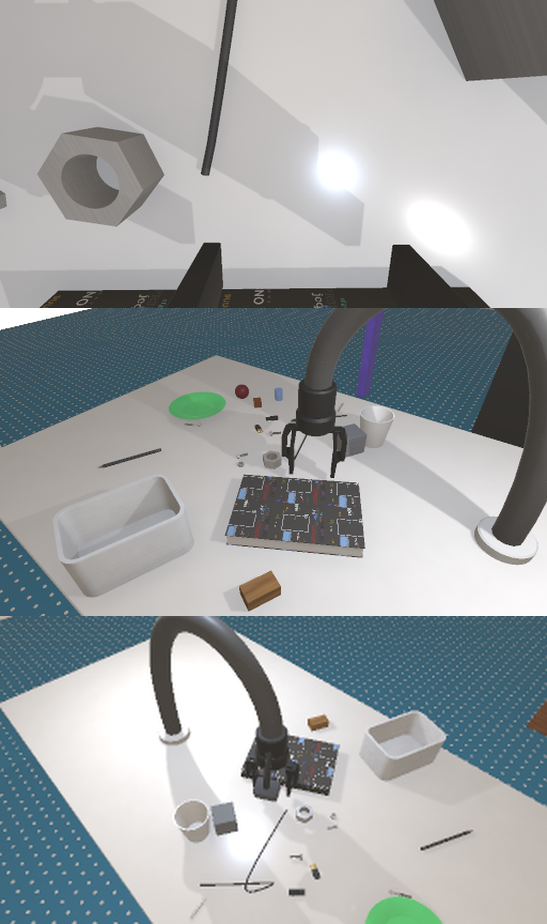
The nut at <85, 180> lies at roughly 114 mm from the camera.
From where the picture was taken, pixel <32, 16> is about 106 mm away.
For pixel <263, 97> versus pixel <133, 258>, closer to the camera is pixel <263, 97>.
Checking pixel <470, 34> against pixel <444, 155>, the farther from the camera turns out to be pixel <444, 155>.
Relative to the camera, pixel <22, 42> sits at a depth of 108 mm.
